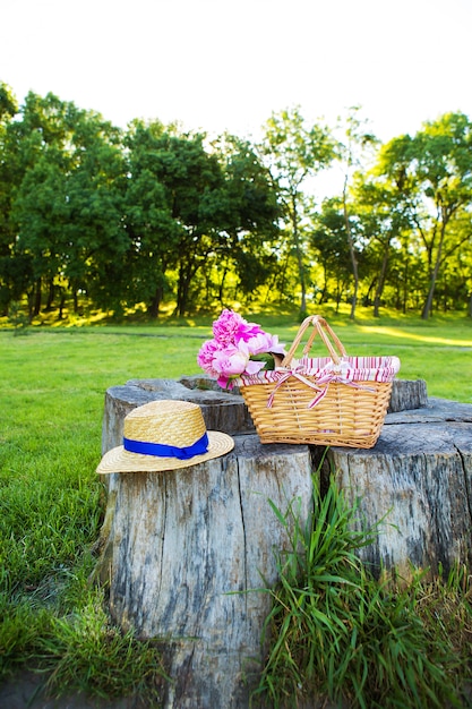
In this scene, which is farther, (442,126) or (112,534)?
(442,126)

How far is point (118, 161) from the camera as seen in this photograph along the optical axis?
80.3ft

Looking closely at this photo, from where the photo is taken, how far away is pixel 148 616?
209 cm

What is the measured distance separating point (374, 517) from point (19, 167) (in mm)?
28561

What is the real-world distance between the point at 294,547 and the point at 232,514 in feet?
1.02

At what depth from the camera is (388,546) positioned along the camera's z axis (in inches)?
87.2

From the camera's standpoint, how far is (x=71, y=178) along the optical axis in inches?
939

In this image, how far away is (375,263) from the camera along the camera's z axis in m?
37.1

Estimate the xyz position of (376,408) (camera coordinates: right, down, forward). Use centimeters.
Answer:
(61, 23, 220)

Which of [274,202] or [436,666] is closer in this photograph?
[436,666]

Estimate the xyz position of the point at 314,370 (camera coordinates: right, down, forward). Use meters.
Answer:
(0.33, 0.07, 2.14)

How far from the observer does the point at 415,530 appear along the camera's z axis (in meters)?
2.24

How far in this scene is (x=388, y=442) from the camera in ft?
8.25

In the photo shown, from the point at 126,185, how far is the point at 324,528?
25.0m

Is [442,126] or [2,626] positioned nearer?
[2,626]

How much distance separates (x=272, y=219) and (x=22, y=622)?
2826 cm

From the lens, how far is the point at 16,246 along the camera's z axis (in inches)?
991

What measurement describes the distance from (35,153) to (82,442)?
25.7 m

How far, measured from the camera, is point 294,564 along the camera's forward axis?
2.04 m

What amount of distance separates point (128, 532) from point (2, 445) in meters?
2.70

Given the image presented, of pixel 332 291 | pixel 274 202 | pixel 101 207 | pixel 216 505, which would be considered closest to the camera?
pixel 216 505

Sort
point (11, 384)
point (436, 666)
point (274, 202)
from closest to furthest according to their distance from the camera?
point (436, 666) < point (11, 384) < point (274, 202)

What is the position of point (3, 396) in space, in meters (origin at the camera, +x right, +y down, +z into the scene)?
(-2.99, 0.55, 6.56)
